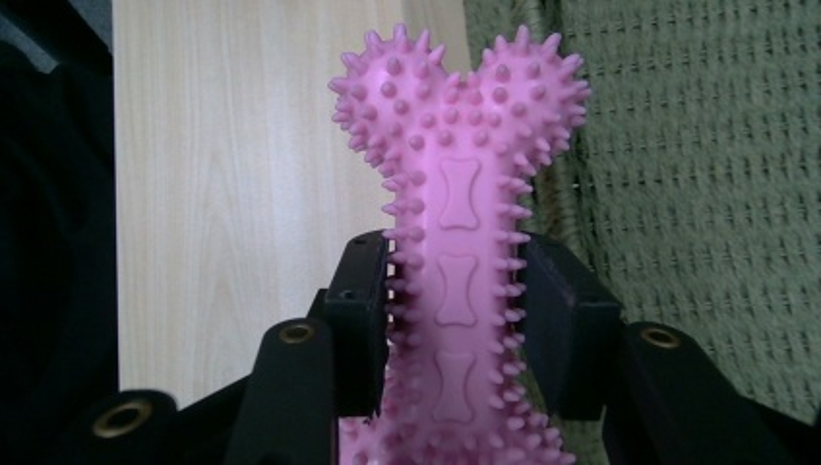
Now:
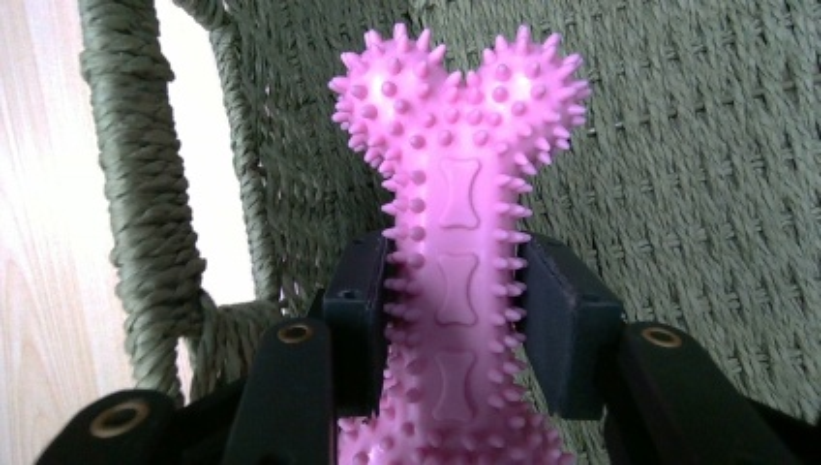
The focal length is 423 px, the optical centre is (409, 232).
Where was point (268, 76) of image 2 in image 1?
hidden
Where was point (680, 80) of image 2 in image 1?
[751, 150]
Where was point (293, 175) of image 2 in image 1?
hidden
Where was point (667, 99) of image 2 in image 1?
[742, 161]
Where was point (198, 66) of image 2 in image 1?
hidden
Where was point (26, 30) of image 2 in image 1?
[258, 41]
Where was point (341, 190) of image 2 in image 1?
hidden
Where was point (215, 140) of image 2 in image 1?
hidden
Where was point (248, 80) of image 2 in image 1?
hidden
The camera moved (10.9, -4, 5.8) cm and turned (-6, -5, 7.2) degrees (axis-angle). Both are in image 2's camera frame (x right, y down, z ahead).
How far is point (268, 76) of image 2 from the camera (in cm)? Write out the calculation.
Same point in image 1: hidden, so can't triangulate
Estimated depth ≈ 15.2 cm
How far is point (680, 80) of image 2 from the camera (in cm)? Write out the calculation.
Same point in image 1: (751, 150)
Lens distortion: small
Without the rotation = (751, 150) rotated by (6, 5, -7.2) degrees = (812, 44)
Disparity in x = 812 − 680 = 132 px
Pixels from centre = 812 − 409 = 403 px
Depth = (focal length × move right − pixels from centre × move ahead) / disparity = (423 × 10.9 − 403 × 5.8) / 132 = (4610.7 − 2337.4) / 132 = 2273.3 / 132 = 17.2 cm
